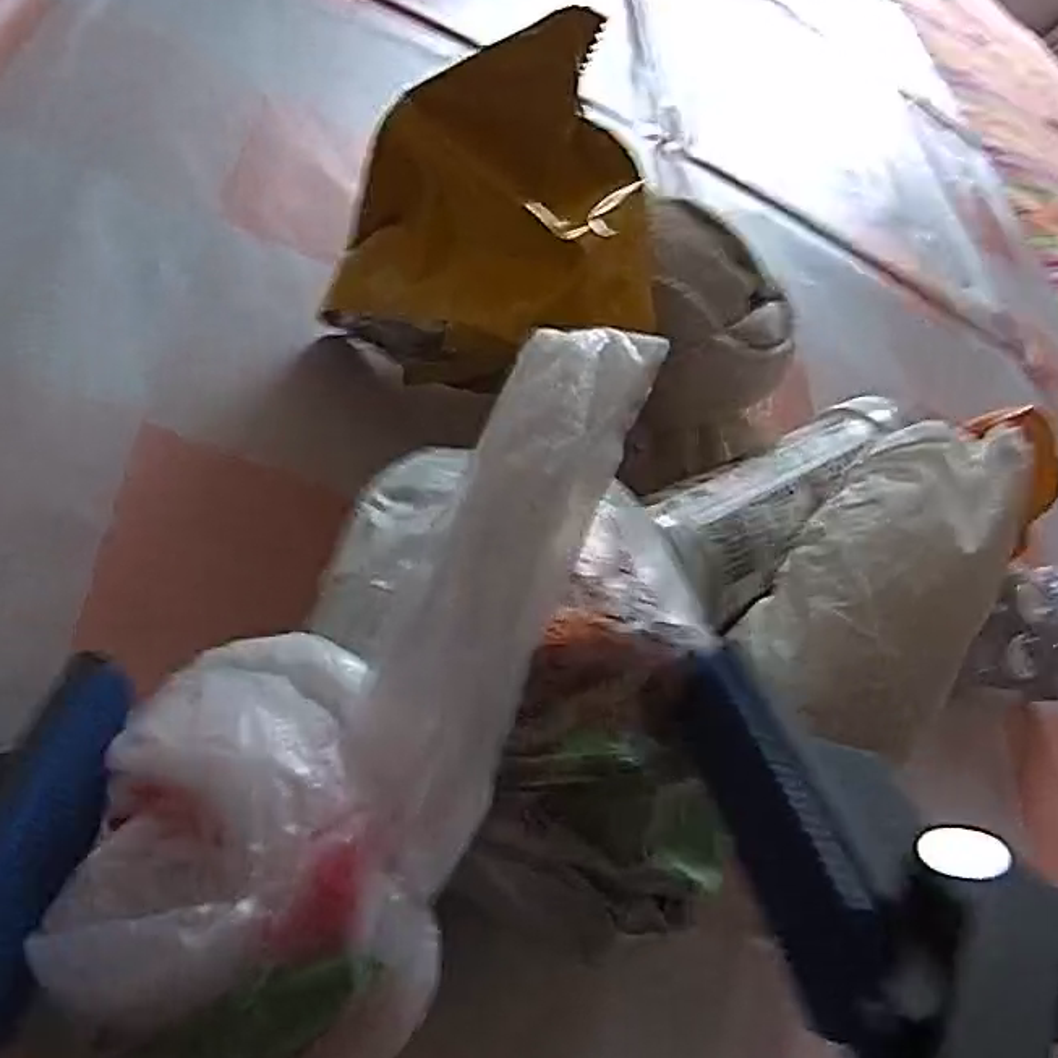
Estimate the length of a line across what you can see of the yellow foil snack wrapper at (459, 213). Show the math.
True span: about 5.6 cm
Endpoints: (352, 241), (638, 168)
Span in the image = sqrt((638 - 352)^2 + (241 - 168)^2) = 295 px
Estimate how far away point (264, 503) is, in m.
0.162
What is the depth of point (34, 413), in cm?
15.2
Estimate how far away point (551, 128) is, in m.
0.174
